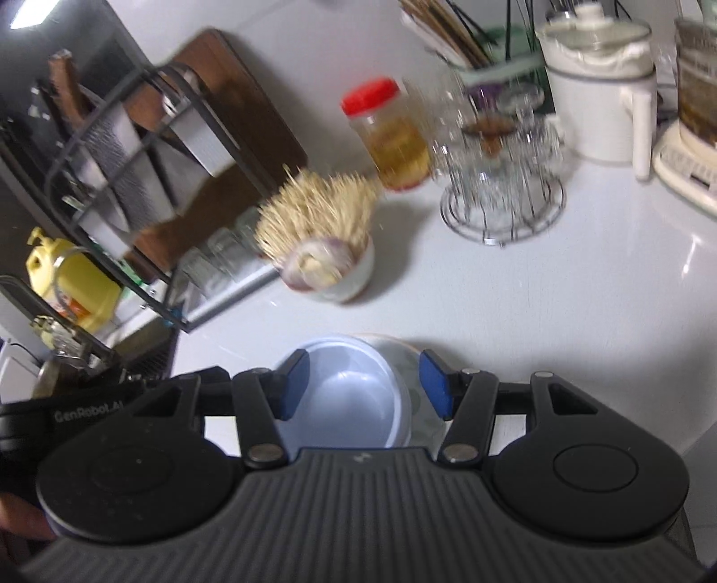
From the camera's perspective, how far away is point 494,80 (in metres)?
0.400

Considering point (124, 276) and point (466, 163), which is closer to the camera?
point (466, 163)

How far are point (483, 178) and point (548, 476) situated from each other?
319 millimetres

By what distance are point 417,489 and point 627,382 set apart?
0.277 meters

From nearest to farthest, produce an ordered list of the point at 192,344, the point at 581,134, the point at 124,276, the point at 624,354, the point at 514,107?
the point at 624,354 → the point at 514,107 → the point at 581,134 → the point at 124,276 → the point at 192,344

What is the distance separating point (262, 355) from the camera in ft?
1.410

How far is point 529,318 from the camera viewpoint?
296mm

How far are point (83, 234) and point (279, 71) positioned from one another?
41.2 centimetres

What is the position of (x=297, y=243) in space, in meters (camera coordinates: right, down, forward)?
(-0.081, -0.042, 0.396)

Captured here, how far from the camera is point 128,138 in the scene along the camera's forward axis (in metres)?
0.330

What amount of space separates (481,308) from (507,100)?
246mm

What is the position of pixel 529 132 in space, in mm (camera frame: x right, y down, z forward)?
(193, -170, 328)

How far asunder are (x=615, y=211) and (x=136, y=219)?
0.655 metres

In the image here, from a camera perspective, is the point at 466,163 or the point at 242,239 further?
the point at 242,239

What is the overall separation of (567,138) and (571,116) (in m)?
0.046

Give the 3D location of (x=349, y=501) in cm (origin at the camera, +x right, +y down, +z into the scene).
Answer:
(-0.2, 3.6, 4.5)

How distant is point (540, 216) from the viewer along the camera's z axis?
14.18 inches

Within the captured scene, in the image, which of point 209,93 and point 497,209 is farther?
point 209,93

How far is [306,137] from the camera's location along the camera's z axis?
0.534 meters

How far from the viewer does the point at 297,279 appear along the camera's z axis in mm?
363

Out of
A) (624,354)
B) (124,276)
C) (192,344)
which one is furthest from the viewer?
(192,344)

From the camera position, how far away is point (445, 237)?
417 millimetres

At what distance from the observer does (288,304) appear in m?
0.472
